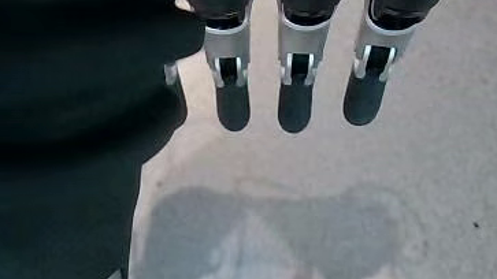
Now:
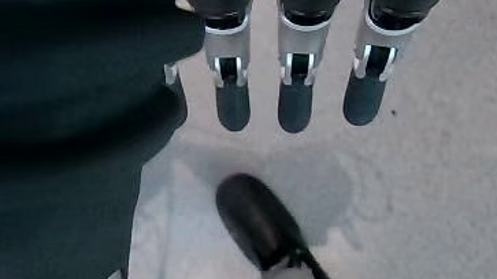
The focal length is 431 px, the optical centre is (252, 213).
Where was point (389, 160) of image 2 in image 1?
out of view
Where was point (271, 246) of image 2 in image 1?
out of view
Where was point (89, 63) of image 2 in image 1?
on the gripper
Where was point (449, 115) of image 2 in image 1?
out of view
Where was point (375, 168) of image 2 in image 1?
out of view
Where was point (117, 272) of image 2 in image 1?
on the gripper
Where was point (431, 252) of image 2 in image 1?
out of view
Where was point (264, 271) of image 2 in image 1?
out of view
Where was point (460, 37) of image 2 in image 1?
out of view
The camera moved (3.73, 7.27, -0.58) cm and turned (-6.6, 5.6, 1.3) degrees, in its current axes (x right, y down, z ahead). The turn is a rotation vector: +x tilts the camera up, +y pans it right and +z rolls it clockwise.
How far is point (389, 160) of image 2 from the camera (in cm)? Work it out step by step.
In image 1: out of view, so can't triangulate
Depth by eye ~ 50.0 cm
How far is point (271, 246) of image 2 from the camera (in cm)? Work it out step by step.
In image 1: out of view, so can't triangulate
Depth by eye ~ 47.8 cm
